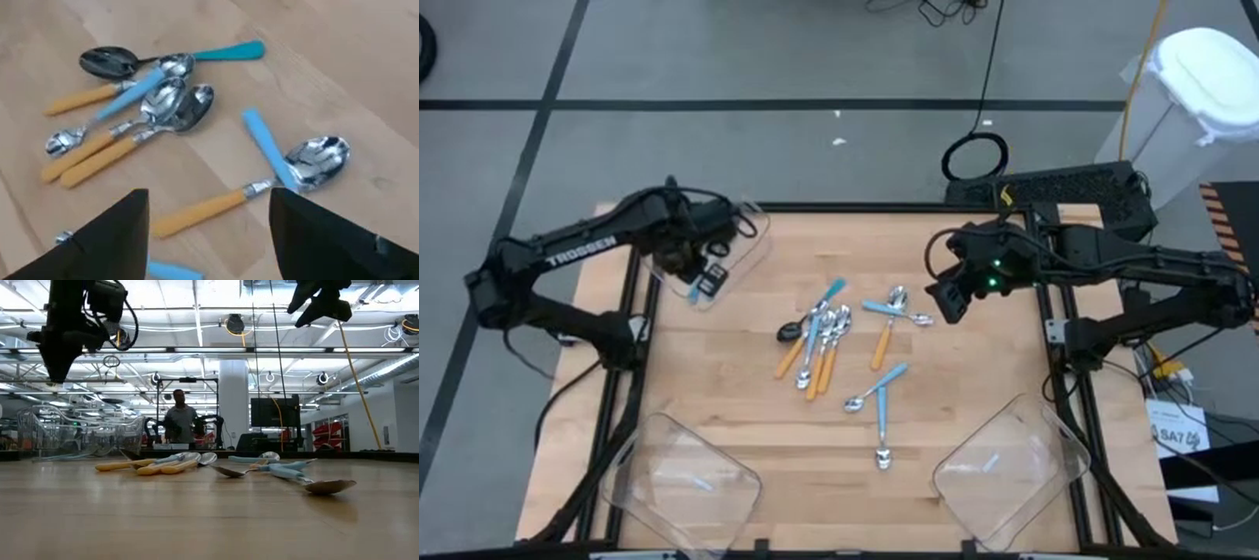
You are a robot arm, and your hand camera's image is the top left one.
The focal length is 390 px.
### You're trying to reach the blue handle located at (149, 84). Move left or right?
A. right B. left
B.

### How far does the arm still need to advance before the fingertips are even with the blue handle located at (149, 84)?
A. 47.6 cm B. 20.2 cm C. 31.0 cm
C.

